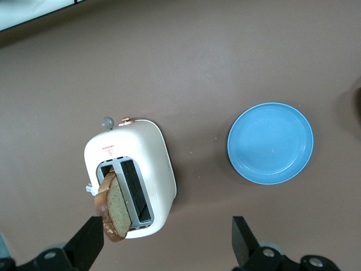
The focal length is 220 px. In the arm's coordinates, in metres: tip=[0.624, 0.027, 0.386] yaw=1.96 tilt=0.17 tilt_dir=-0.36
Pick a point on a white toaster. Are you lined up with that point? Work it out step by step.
White toaster: pixel (152, 170)
Going straight down, the gripper lands at: (195, 130)
Error right in the picture ≈ -0.076 m
Error up in the picture ≈ -0.051 m
Picture right, in the arm's axes = (cos(yaw), sin(yaw)) = (cos(1.96), sin(1.96)) = (-0.379, 0.925)
Picture up, in the arm's axes = (-sin(yaw), cos(yaw)) = (-0.925, -0.379)
Move = error right · picture right + error up · picture up = -0.076 · (-0.379, 0.925) + (-0.051) · (-0.925, -0.379) = (0.076, -0.051) m
Goal = tip + move = (0.624, 0.027) + (0.076, -0.051) = (0.700, -0.024) m
Length of the move = √(0.076² + (-0.051)²) = 0.092 m
Lined up (within 0.02 m)? 0.092 ≥ 0.02, so no
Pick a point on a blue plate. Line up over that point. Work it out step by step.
Blue plate: pixel (270, 143)
Going straight down, the gripper lands at: (195, 130)
Error right in the picture ≈ 0.182 m
Error up in the picture ≈ -0.033 m
Picture right, in the arm's axes = (cos(yaw), sin(yaw)) = (cos(1.96), sin(1.96)) = (-0.379, 0.925)
Picture up, in the arm's axes = (-sin(yaw), cos(yaw)) = (-0.925, -0.379)
Move = error right · picture right + error up · picture up = 0.182 · (-0.379, 0.925) + (-0.033) · (-0.925, -0.379) = (-0.038, 0.181) m
Goal = tip + move = (0.624, 0.027) + (-0.038, 0.181) = (0.586, 0.208) m
Length of the move = √((-0.038)² + 0.181²) = 0.185 m
Lined up before the move (within 0.02 m)? 0.185 ≥ 0.02, so no
